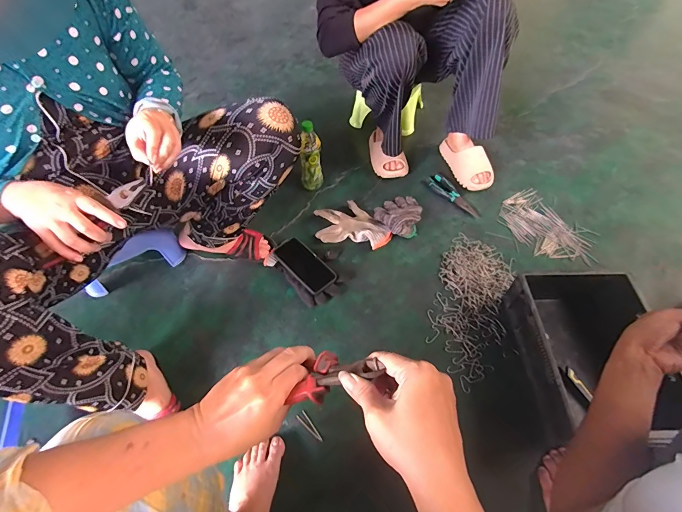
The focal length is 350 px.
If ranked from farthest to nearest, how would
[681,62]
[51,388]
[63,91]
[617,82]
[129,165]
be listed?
[681,62], [617,82], [129,165], [63,91], [51,388]

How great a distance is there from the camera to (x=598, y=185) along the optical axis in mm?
1079

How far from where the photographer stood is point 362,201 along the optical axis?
106.7 centimetres

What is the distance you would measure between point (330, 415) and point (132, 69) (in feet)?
2.528

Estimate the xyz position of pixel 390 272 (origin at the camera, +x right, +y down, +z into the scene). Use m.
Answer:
(0.130, 0.043, 0.925)

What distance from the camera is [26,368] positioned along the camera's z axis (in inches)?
18.62

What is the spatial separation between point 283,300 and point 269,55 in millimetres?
1290

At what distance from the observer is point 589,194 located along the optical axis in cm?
105.8

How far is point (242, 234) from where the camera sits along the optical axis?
36.39 inches

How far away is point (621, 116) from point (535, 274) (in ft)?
2.933

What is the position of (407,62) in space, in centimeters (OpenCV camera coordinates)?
(14.7, -43.0, 78.3)

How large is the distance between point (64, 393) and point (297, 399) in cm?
43.0

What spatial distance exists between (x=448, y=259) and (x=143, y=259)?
822 mm

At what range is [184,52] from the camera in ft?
5.402

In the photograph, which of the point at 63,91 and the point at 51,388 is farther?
the point at 63,91

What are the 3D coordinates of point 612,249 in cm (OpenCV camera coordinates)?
(77.3, -1.9, 100.3)

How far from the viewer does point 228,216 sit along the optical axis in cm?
82.5

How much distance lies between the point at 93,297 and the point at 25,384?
1.483ft

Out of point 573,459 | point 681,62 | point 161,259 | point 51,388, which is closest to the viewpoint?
point 573,459

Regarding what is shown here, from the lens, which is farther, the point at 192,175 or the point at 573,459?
the point at 192,175

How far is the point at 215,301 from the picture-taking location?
2.876 feet

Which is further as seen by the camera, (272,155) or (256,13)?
(256,13)

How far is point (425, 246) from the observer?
973mm
